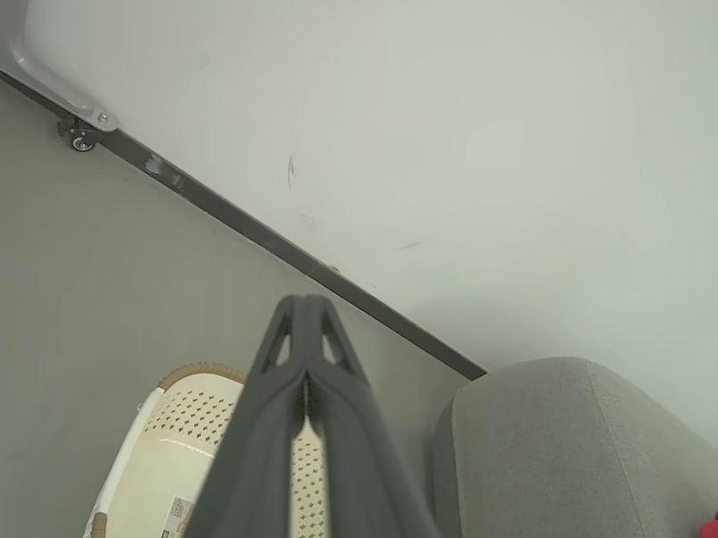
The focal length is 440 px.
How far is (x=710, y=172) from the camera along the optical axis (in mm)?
754

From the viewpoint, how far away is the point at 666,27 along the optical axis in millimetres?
633

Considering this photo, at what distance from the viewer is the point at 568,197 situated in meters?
0.807

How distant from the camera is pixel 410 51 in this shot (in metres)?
0.682

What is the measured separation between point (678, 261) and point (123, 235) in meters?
1.019

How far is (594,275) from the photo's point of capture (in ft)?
2.978

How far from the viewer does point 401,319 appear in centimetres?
103.4

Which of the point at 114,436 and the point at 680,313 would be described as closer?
the point at 114,436

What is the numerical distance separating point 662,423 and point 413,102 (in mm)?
630

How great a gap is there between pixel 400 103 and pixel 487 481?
0.614 m

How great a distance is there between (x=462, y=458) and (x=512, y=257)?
401mm

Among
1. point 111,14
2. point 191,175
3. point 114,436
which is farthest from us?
point 191,175

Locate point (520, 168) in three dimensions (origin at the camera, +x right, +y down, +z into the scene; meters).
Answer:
(0.278, -0.174, 0.783)

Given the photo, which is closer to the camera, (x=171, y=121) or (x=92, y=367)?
(x=92, y=367)

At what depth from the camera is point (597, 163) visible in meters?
0.764

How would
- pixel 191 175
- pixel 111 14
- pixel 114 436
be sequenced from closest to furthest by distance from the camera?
pixel 114 436, pixel 111 14, pixel 191 175

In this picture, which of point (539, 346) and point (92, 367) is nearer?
point (92, 367)

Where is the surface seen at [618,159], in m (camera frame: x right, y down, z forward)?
(0.428, -0.182, 0.757)

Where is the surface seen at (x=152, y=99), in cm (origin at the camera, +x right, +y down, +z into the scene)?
(-37.1, -30.7, 74.8)

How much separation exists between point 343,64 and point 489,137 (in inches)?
10.63

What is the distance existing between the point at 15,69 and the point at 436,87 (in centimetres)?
69.6

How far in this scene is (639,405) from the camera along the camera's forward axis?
0.682 m

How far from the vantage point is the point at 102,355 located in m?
0.568
